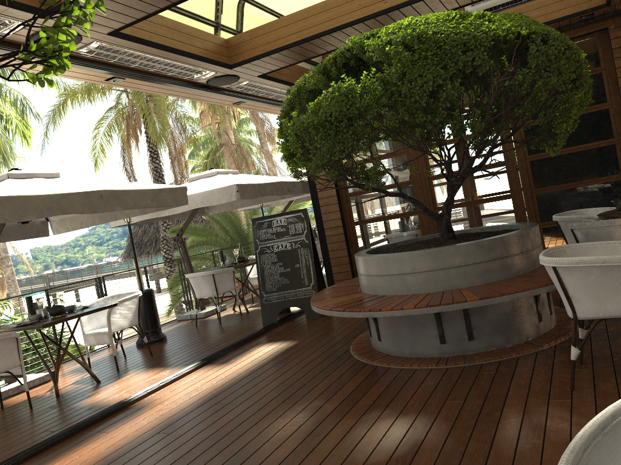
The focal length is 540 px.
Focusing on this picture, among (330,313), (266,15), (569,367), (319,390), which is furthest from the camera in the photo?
(266,15)

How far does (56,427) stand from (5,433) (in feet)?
1.55

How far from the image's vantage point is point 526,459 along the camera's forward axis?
244cm

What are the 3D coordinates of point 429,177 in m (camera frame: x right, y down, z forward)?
(1.70, -0.64, 7.69)

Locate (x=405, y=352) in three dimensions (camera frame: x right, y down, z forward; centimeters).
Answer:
(76, 105, 431)

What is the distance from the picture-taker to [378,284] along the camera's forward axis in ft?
14.6

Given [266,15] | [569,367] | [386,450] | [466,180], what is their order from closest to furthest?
1. [386,450]
2. [569,367]
3. [266,15]
4. [466,180]

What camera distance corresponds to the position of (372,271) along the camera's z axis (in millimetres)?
4474

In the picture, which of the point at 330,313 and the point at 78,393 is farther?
the point at 78,393

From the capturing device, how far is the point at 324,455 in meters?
2.87

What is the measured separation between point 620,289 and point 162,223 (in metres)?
13.7

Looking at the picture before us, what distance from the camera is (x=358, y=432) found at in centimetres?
307

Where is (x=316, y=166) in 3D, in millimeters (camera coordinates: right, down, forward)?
(43, -414, 4005)

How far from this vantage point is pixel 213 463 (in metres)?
3.03

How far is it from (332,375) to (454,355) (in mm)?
960

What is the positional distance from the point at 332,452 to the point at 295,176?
271 centimetres

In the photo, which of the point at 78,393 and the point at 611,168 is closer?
the point at 78,393

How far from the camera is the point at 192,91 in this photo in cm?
633

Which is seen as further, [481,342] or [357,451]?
[481,342]

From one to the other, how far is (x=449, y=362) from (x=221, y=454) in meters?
1.78

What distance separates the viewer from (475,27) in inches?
141

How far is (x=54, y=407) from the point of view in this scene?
4.86 meters

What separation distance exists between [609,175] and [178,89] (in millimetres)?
5344
